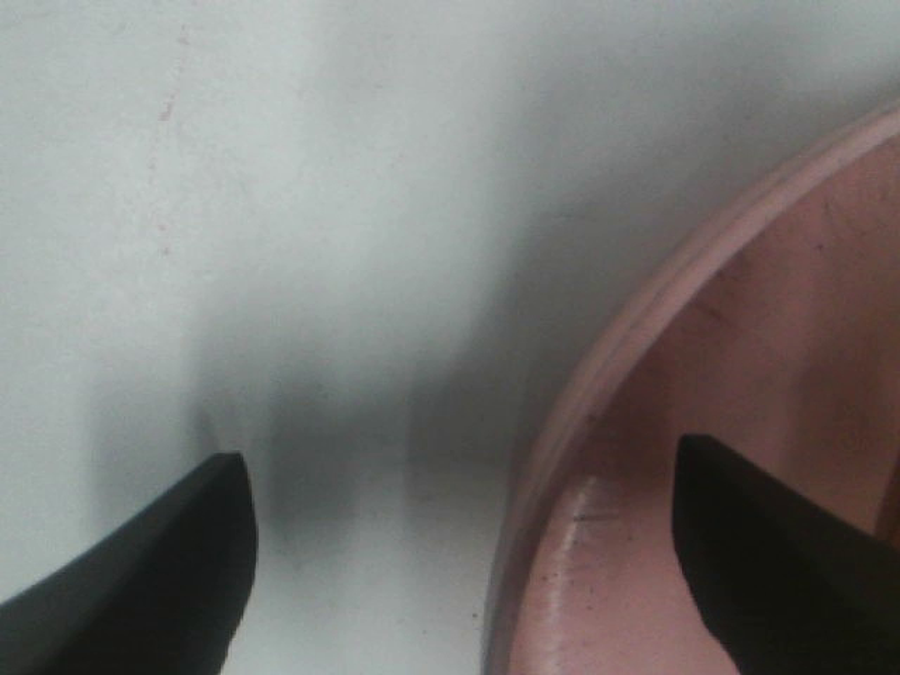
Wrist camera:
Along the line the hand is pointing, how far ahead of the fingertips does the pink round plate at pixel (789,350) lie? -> 0.008 meters
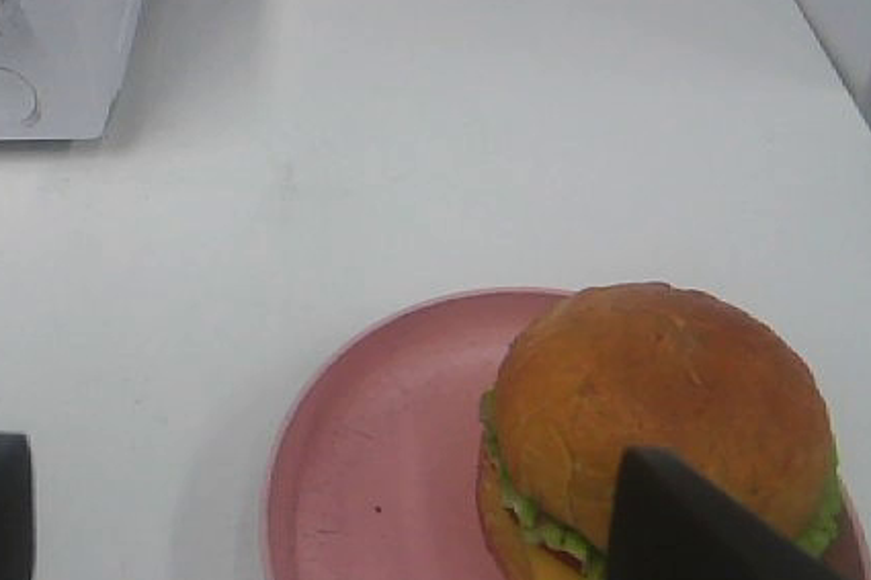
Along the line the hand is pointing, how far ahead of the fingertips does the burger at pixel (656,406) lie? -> 0.127 meters
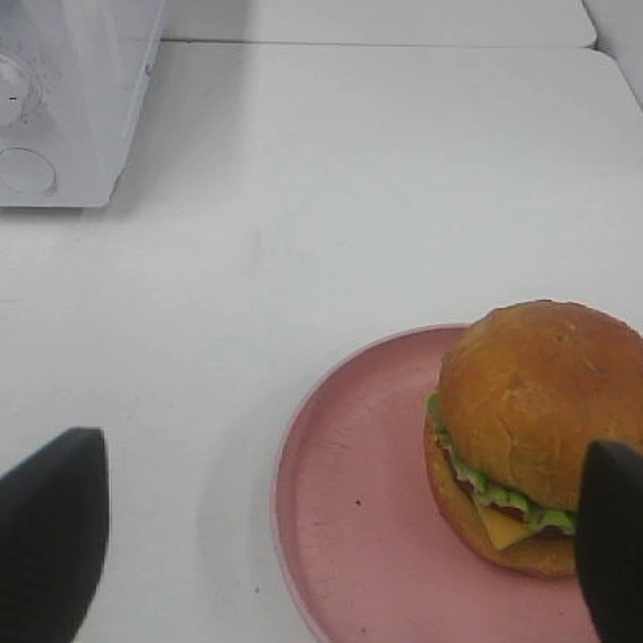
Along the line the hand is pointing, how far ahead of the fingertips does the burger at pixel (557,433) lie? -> 0.169 meters
